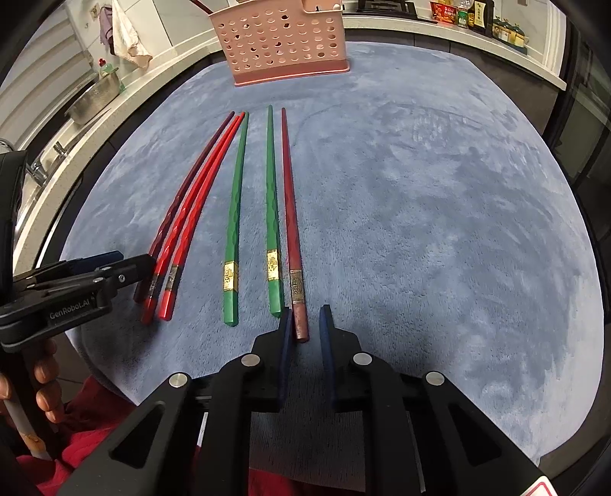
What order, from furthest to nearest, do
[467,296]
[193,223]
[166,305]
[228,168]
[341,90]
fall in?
[341,90], [228,168], [193,223], [166,305], [467,296]

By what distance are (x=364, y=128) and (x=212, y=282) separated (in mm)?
183

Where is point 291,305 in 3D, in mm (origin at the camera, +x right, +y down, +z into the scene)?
(-8, 27, 130)

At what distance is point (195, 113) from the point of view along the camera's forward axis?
281mm

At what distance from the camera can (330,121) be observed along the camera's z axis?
0.20 meters

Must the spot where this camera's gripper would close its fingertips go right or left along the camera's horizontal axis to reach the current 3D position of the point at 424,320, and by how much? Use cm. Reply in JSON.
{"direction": "right", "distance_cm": 6.1}

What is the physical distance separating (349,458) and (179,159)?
0.30 meters

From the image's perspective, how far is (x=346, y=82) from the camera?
0.802 ft

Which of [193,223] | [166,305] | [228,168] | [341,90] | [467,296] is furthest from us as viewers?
[341,90]

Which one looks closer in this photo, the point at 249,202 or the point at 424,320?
the point at 424,320

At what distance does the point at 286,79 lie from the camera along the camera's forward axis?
10.95 inches

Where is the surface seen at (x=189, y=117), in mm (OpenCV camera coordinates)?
(-176, -211, 280)

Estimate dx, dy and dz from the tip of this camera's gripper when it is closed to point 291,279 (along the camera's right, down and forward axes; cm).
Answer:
(-1.0, -2.3, 0.6)

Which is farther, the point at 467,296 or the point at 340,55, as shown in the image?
the point at 340,55

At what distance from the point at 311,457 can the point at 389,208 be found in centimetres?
15.6

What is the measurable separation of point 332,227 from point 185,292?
4.28 inches

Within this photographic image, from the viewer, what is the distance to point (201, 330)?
13.2cm

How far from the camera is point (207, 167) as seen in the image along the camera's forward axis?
0.20 meters

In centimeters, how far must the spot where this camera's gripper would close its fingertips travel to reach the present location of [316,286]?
2.1

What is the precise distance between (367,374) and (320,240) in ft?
0.30

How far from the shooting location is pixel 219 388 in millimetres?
61

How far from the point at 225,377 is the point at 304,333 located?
59 millimetres

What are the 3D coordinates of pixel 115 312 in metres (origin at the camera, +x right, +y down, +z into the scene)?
(-0.166, 0.048, 0.152)

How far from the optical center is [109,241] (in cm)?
19.4

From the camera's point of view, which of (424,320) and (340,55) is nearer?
(424,320)

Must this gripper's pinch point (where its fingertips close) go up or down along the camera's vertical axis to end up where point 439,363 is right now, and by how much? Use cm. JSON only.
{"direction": "down", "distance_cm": 1.9}

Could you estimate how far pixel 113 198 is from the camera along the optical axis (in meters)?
0.23
